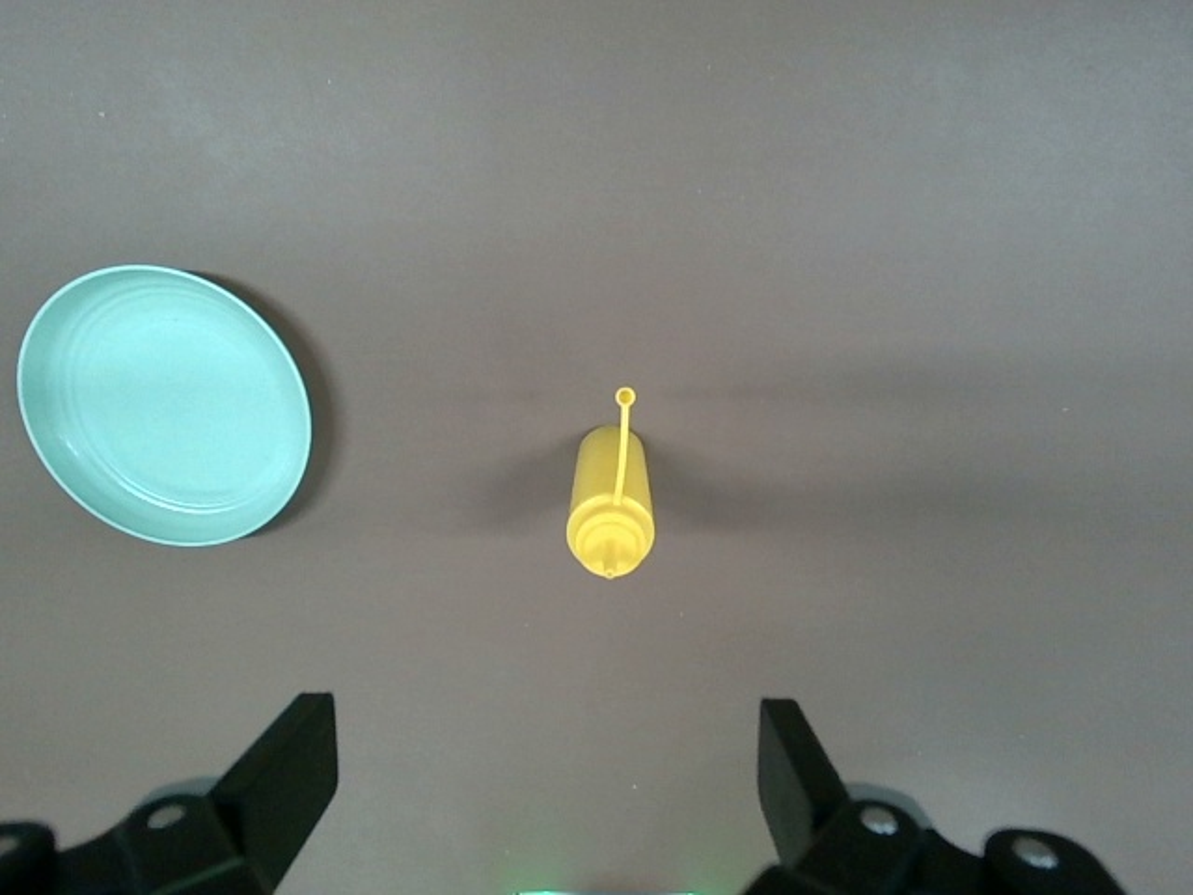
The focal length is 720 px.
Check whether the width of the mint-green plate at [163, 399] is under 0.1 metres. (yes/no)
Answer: no
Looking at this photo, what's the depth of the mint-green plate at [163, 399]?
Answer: 508 millimetres, roughly.
